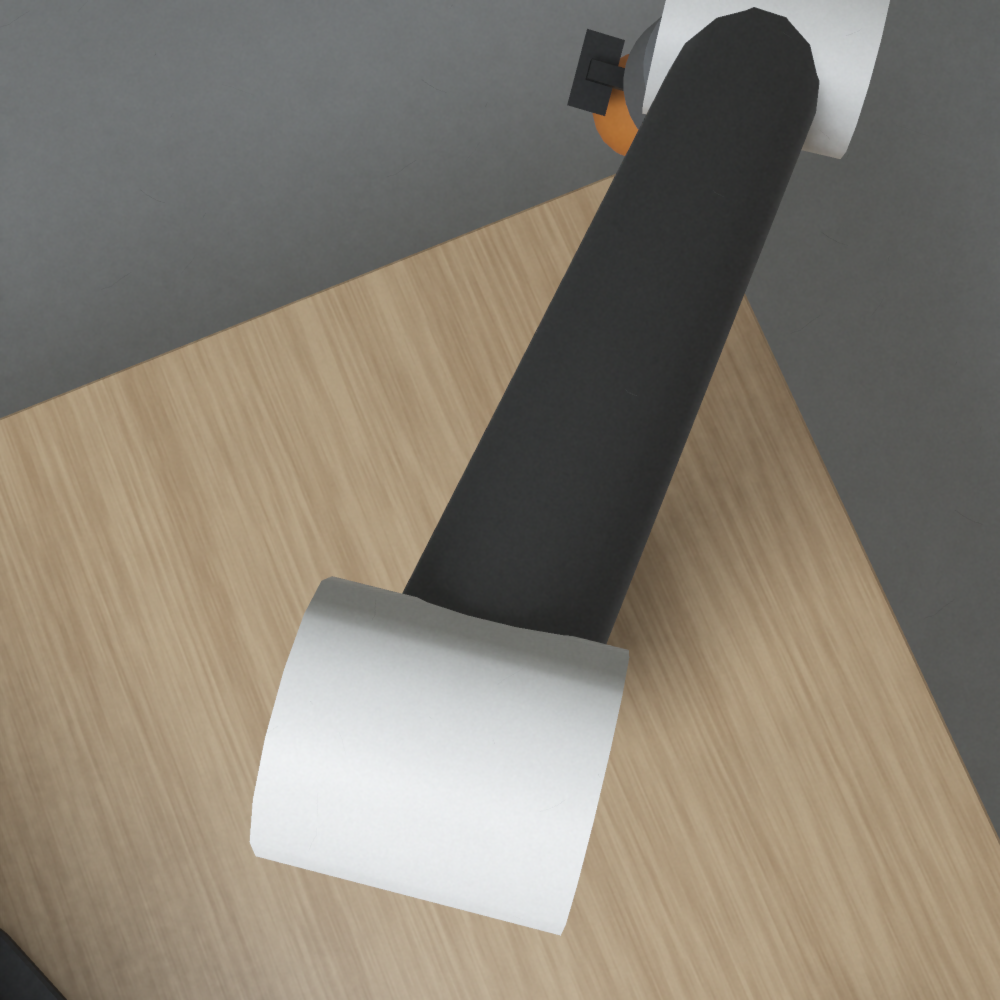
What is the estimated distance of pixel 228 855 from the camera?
1.004 metres

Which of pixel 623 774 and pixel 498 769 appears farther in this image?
pixel 623 774

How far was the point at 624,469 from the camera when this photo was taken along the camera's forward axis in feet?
1.748

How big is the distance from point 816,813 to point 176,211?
1231mm

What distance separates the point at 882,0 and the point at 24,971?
697mm

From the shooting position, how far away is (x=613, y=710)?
45.5 centimetres

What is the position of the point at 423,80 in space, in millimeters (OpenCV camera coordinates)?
(-89, -489, 2004)

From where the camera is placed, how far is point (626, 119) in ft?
3.062

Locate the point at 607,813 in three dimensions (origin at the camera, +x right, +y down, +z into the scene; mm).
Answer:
(63, 184, 1006)

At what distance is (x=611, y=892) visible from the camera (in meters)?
0.997

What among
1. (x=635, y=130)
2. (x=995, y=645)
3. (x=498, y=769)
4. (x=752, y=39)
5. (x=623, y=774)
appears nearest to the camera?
(x=498, y=769)

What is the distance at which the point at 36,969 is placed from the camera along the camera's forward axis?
0.984m

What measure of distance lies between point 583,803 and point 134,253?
5.322 ft

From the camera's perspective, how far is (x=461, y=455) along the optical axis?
1050mm

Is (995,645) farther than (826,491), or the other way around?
(995,645)

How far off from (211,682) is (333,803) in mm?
587

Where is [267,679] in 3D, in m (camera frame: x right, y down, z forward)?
(-0.139, 0.107, 1.024)

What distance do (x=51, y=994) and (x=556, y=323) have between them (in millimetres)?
595

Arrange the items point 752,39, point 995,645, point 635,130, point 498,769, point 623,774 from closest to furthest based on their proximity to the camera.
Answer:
point 498,769
point 752,39
point 635,130
point 623,774
point 995,645

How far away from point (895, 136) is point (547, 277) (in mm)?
1045

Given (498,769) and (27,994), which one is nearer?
(498,769)

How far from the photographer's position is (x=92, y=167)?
1.986m

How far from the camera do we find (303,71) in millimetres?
2008
